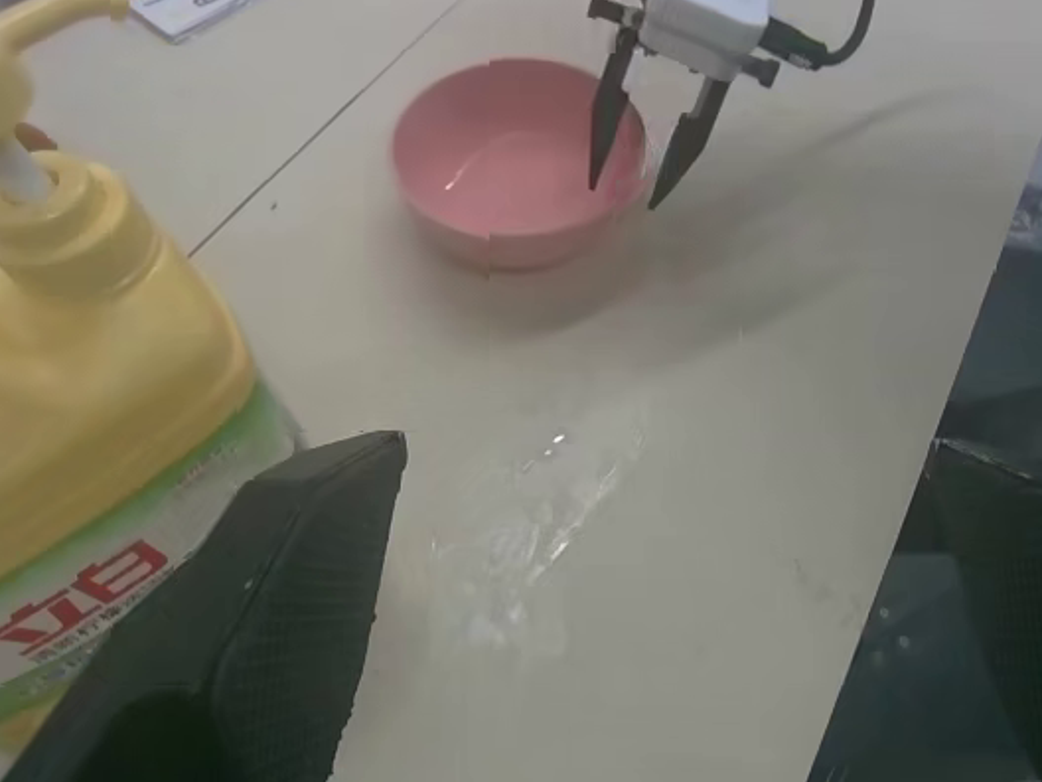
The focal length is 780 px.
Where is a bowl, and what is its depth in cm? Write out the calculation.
Pixel: (490, 149)
Endpoints: (395, 164), (646, 164)
Size in the image = 646 - 395 = 251 px
Physical size ≈ 12.9 cm
Distance from the camera = focal length × physical size / size in the image = 780 × 12.9 / 251 = 40.1 cm
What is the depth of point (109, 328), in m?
0.190
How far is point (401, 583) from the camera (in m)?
0.335
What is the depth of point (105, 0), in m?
0.159
